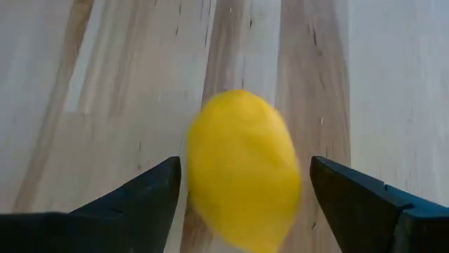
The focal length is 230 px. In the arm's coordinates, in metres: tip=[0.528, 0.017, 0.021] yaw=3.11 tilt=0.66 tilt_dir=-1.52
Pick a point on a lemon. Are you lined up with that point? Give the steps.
Lemon: pixel (242, 169)
Where the gripper would land if lowered vertically: (250, 165)
Gap right in the image ~ -0.004 m
Gap up in the image ~ -0.002 m
Image right, in the arm's axes = (cos(yaw), sin(yaw)) = (cos(3.11), sin(3.11)) = (-1.000, 0.032)
Image up, in the arm's axes = (-sin(yaw), cos(yaw)) = (-0.032, -1.000)
Move = gap right * image right + gap up * image up = -0.004 * (-1.000, 0.032) + (-0.002) * (-0.032, -1.000) = (0.004, 0.002) m
Target = tip + move = (0.528, 0.017) + (0.004, 0.002) = (0.532, 0.019) m
Distance to move = sqrt(0.004**2 + 0.002**2) = 0.004 m
Lined up (within 0.02 m)? 0.004 < 0.02, so yes
